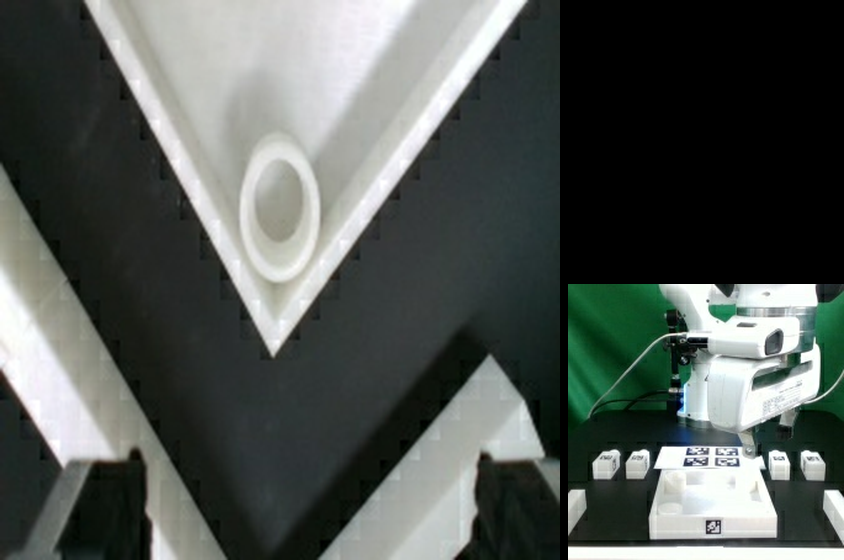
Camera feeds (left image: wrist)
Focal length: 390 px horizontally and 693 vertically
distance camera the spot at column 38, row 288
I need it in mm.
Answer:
172 mm
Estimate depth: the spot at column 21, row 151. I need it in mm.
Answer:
177 mm
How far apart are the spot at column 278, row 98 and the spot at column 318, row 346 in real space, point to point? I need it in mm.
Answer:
71 mm
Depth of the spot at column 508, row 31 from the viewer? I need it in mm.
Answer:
178 mm
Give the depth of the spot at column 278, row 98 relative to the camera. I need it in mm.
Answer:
177 mm
